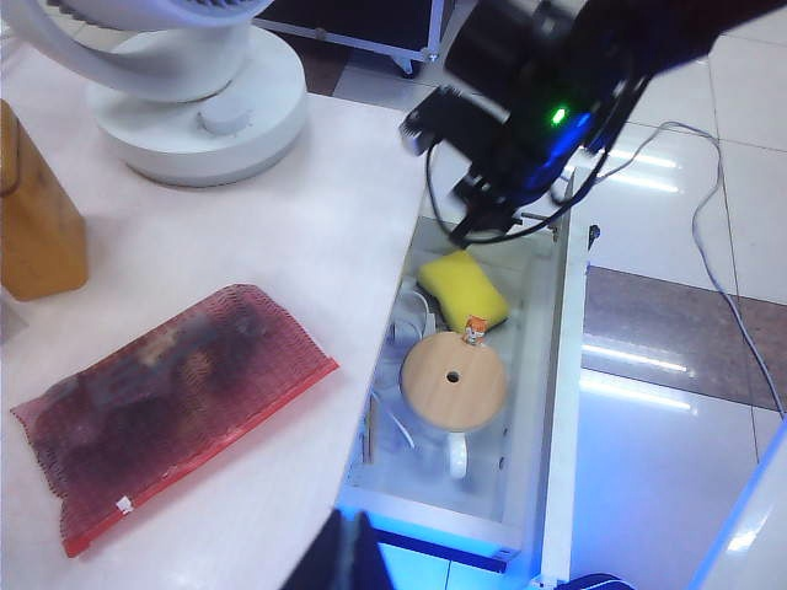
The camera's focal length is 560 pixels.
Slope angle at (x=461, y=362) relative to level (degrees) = 1
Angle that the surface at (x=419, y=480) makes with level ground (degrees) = 5
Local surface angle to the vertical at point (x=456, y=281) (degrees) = 85
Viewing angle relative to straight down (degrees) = 33
